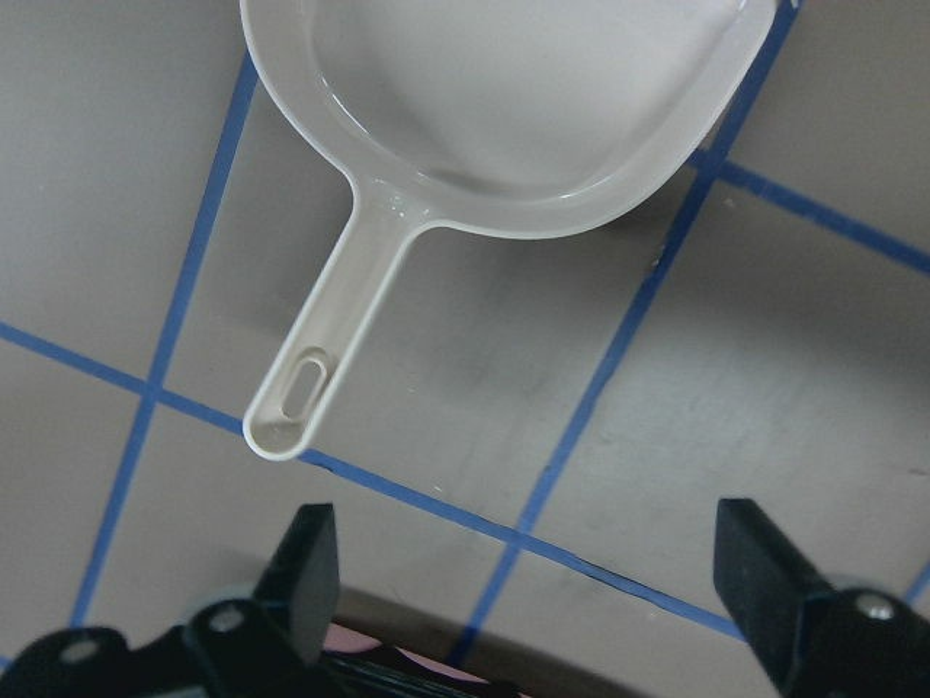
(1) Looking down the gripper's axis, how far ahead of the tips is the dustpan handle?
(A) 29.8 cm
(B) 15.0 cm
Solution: (B)
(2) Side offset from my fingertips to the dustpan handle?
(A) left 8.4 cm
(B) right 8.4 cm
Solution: (A)
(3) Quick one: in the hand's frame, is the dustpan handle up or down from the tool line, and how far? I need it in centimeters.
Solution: Up 0.8 cm.
